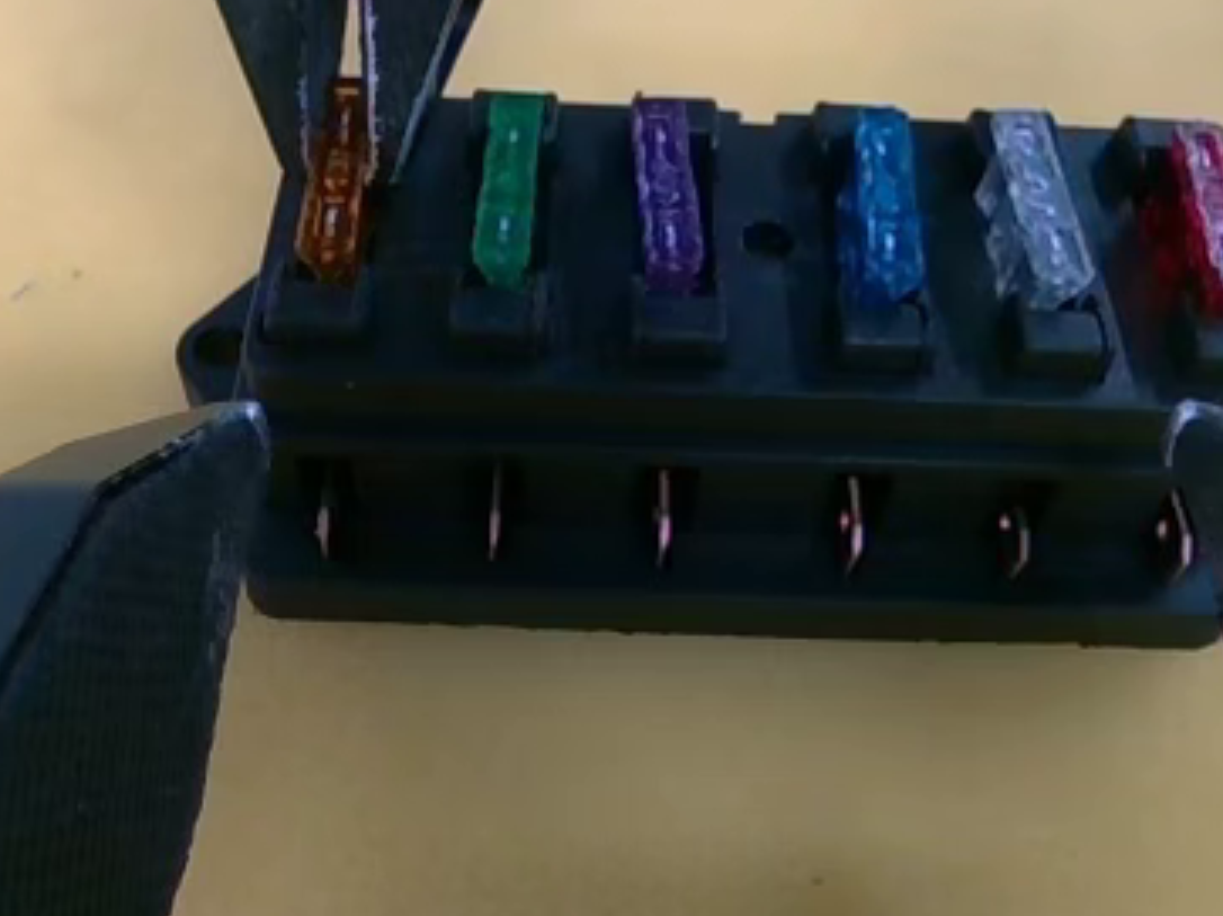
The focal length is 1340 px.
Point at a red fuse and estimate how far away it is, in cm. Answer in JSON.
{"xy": [339, 167], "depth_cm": 11.9}
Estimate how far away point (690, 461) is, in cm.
11.8
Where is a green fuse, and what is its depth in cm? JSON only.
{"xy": [511, 116], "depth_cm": 12.3}
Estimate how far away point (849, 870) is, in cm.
11.5
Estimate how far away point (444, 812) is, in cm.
11.7
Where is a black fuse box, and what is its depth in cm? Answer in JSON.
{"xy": [572, 447], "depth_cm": 11.7}
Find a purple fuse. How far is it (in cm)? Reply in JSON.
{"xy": [670, 211], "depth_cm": 11.7}
